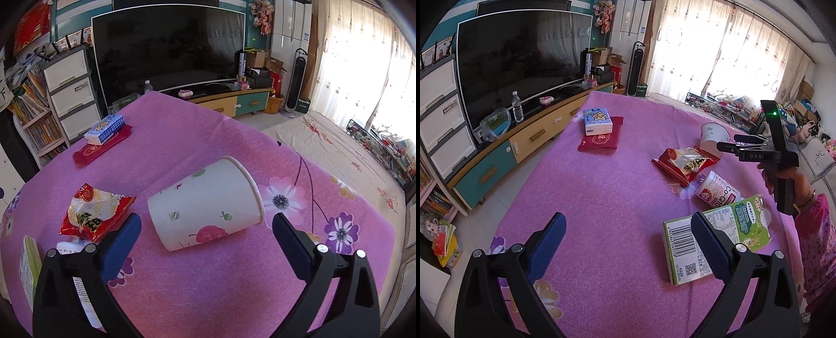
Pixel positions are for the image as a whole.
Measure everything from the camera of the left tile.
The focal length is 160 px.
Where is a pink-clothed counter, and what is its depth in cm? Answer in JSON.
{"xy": [208, 286], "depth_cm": 11.9}
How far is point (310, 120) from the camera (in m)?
1.491
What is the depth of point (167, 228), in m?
0.114
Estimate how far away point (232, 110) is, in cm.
151.2
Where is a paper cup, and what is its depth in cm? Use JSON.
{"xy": [208, 205], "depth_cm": 12.0}
